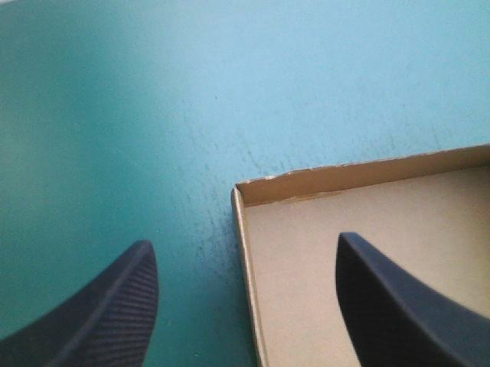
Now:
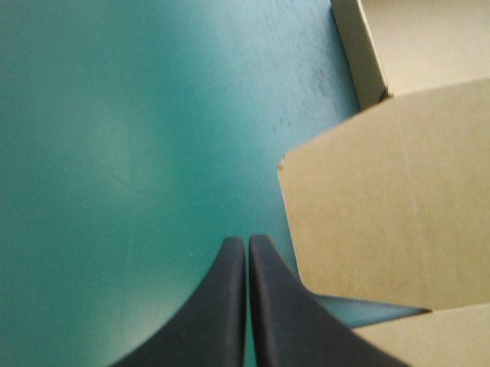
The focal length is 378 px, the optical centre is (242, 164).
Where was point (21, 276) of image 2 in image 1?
out of view
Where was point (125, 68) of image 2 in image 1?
out of view
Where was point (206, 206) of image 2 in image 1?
out of view
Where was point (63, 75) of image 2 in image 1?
out of view
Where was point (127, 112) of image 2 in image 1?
out of view
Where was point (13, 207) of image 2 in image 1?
out of view
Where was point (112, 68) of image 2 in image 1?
out of view
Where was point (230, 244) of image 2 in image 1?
on the gripper
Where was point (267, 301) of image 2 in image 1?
on the gripper
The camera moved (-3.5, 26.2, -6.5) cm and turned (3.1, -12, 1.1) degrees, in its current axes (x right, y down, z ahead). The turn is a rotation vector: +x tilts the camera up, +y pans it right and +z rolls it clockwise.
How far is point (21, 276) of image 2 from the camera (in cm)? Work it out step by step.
Same point in image 1: out of view, so can't triangulate
Depth by eye ≈ 39.8 cm
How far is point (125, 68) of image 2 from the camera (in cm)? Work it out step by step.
Same point in image 1: out of view, so can't triangulate
Depth by eye ≈ 46.4 cm
